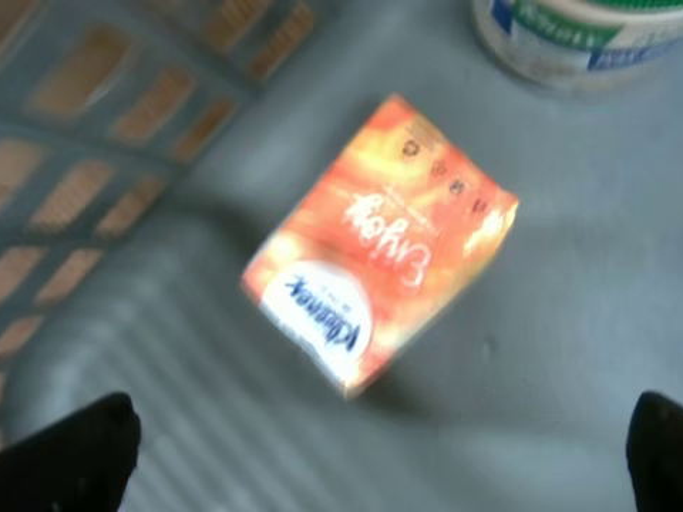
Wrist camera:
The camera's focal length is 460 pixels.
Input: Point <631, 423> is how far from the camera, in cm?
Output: ~8.1 centimetres.
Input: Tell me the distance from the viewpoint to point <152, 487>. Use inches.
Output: ~7.7 inches.
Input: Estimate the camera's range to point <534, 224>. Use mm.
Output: ~154 millimetres.
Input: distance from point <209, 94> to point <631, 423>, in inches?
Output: ~5.4 inches.
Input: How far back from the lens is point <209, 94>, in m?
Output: ~0.144 metres.
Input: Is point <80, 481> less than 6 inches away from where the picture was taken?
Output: Yes.
